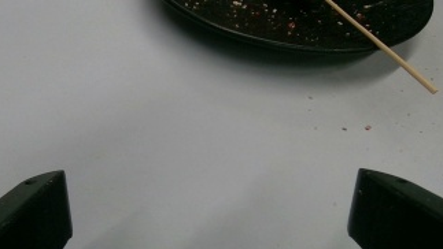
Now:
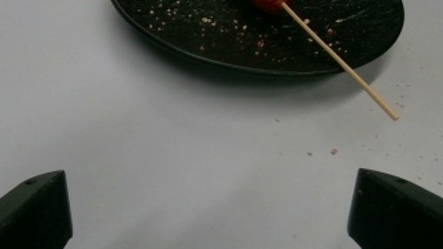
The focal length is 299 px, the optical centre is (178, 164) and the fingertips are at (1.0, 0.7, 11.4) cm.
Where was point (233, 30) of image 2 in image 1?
[264, 13]
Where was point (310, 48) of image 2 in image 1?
[341, 30]
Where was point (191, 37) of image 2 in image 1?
[224, 17]
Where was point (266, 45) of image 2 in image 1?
[298, 27]
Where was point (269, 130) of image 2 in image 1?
[302, 107]
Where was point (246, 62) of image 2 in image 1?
[280, 38]
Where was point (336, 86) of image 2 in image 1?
[366, 68]
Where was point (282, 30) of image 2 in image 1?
[312, 15]
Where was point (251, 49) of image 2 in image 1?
[283, 30]
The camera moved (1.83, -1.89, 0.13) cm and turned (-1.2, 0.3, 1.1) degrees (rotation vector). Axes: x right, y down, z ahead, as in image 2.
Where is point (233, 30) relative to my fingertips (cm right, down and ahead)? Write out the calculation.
Match in image 1: (264, 13)
Lens distortion: small
Without the rotation = (264, 13) rotated by (1.2, -0.3, -1.1) degrees = (260, 4)
Disparity in x = 260 - 233 = 27 px
Pixels from centre = 260 - 178 = 82 px
Depth = (focal length * move right - pixels from centre * move ahead) / disparity = (299 * 1.83 - 82 * 0.13) / 27 = (547.17 - 10.66) / 27 = 536.51 / 27 = 19.9 cm
Right of the camera = (x - centre x) * depth / focal length = (233 - 178) * 19.9 / 299 = 3.7 cm
Down from the camera = (y - centre y) * depth / focal length = (30 - 164) * 19.9 / 299 = -8.9 cm
Offset = (right, down, depth) - fingertips = (3.7, -8.9, 19.9) - (1.0, 0.7, 11.4) = (2.7, -9.6, 8.5) cm
Between the fingers? no
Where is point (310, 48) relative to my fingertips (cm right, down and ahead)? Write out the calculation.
Match in image 1: (341, 30)
Lens distortion: small
Without the rotation = (341, 30) rotated by (1.2, -0.3, -1.1) degrees = (338, 20)
Disparity in x = 338 - 310 = 28 px
Pixels from centre = 338 - 178 = 160 px
Depth = (focal length * move right - pixels from centre * move ahead) / disparity = (299 * 1.83 - 160 * 0.13) / 28 = (547.17 - 20.8) / 28 = 526.37 / 28 = 18.8 cm
Right of the camera = (x - centre x) * depth / focal length = (310 - 178) * 18.8 / 299 = 8.3 cm
Down from the camera = (y - centre y) * depth / focal length = (48 - 164) * 18.8 / 299 = -7.3 cm
Offset = (right, down, depth) - fingertips = (8.3, -7.3, 18.8) - (1.0, 0.7, 11.4) = (7.3, -8.0, 7.4) cm
Between the fingers? no
